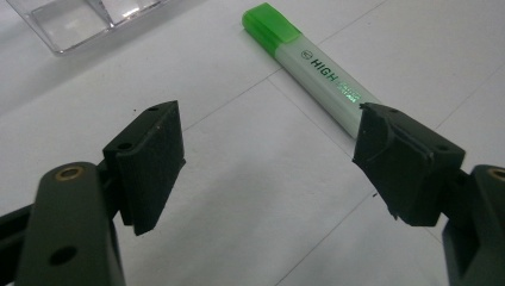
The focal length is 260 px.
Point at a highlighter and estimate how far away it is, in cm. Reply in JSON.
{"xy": [310, 67], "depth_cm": 15.6}
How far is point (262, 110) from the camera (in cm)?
15.7
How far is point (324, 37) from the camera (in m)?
0.186
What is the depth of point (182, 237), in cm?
12.4
